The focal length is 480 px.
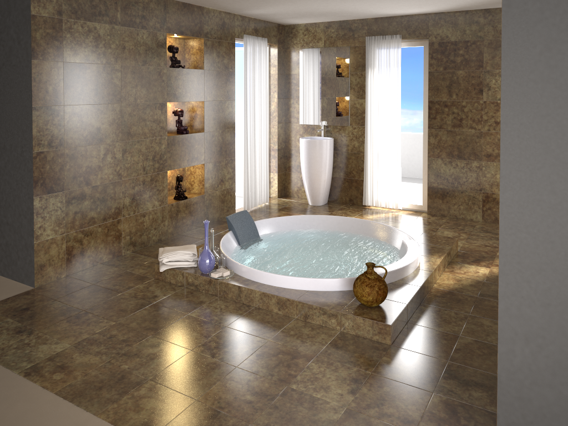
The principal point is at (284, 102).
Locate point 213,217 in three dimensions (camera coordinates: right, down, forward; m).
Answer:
(-0.83, 1.35, 5.64)

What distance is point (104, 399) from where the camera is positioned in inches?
94.9

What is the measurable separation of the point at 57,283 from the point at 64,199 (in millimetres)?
660

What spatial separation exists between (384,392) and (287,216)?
8.84 ft

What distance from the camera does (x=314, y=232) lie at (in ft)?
16.2

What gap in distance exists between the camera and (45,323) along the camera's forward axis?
10.5 ft

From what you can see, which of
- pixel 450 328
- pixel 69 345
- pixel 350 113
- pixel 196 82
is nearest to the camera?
pixel 69 345

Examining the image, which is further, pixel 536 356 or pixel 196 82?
pixel 196 82

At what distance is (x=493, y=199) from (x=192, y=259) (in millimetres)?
3607

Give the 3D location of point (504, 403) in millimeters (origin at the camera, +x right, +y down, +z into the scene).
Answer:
(931, 1270, 2024)

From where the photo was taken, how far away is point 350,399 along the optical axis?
94.7 inches

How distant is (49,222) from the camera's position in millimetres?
3858

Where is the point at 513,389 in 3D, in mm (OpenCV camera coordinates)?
(961, 1196, 2003)

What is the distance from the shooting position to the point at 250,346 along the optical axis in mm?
2906

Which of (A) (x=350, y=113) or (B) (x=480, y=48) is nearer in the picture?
(B) (x=480, y=48)

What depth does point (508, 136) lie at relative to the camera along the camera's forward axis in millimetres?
1992

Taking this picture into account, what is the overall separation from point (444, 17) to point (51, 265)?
4.89 metres

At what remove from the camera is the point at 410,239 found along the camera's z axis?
14.3ft

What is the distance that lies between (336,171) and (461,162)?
1663mm

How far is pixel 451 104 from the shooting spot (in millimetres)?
5794

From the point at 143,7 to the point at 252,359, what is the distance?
3.30m

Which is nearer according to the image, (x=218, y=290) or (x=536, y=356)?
(x=536, y=356)

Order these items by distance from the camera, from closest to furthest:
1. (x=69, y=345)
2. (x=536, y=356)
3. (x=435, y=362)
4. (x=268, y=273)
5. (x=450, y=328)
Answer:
1. (x=536, y=356)
2. (x=435, y=362)
3. (x=69, y=345)
4. (x=450, y=328)
5. (x=268, y=273)
